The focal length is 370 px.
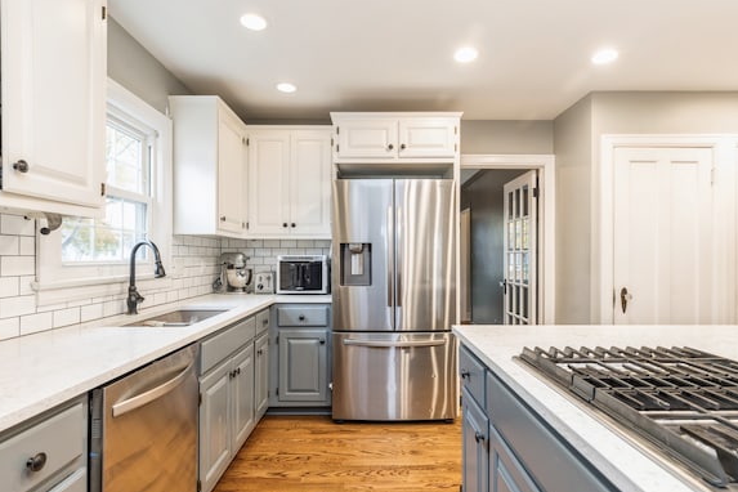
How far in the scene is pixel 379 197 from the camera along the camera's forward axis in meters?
2.73

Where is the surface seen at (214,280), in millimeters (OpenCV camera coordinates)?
(-1324, 293, 3208)

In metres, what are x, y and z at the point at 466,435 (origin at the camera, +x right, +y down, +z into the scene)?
(0.42, 0.81, 1.59)

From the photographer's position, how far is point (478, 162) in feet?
10.9

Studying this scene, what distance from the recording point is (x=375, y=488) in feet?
6.57

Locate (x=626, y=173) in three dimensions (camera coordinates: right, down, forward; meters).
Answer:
(1.93, -0.54, 2.81)

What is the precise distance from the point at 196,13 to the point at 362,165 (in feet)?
4.82

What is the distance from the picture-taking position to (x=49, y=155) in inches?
48.4

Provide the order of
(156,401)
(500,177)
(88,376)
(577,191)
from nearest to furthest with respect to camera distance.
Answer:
(88,376) → (156,401) → (577,191) → (500,177)

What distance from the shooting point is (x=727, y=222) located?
2.79 metres

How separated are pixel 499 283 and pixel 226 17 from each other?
432cm

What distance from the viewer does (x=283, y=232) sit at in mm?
3142

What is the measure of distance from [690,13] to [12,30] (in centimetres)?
287

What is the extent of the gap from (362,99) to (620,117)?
1.96m

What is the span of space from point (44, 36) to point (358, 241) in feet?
6.29

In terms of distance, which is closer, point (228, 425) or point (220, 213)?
point (228, 425)

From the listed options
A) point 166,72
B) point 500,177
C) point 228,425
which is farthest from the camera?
point 500,177

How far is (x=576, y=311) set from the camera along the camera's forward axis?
302cm

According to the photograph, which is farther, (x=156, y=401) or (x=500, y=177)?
(x=500, y=177)

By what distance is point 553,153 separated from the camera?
134 inches

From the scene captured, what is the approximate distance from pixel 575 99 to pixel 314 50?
2078 millimetres

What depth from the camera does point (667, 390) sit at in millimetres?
823

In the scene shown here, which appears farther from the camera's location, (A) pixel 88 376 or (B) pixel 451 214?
(B) pixel 451 214
